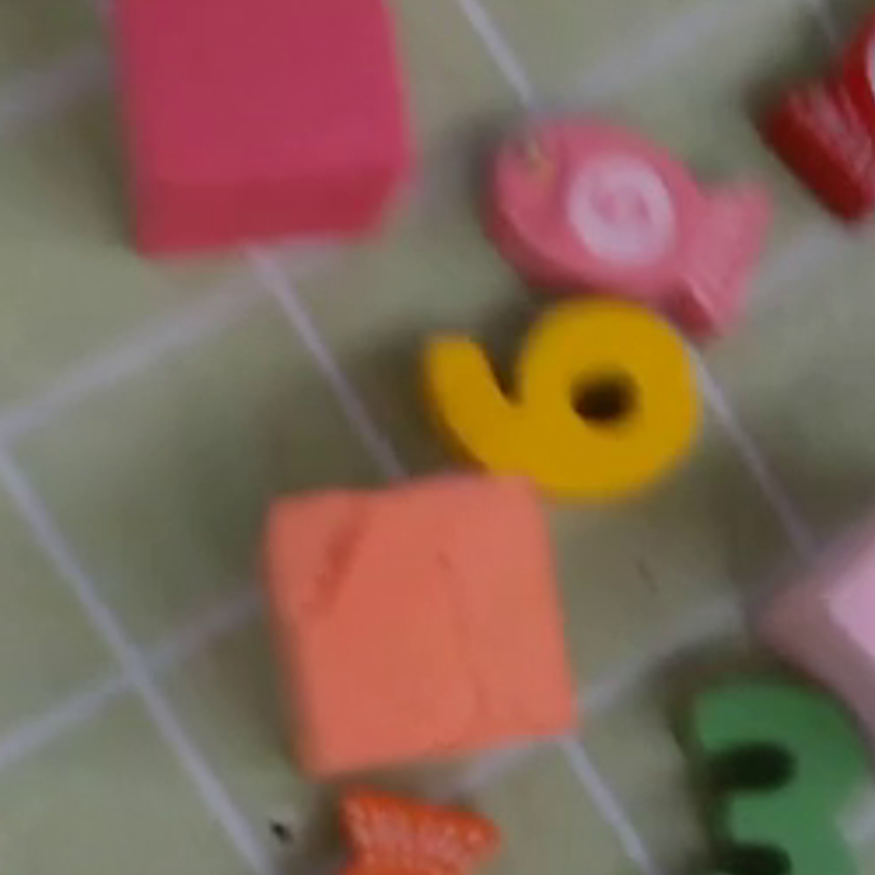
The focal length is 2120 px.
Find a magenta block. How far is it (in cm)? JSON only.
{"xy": [257, 57], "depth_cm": 30.3}
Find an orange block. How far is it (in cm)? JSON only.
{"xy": [411, 593], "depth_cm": 29.3}
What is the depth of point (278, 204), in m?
0.311
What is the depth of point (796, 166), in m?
0.345
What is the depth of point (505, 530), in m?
0.296
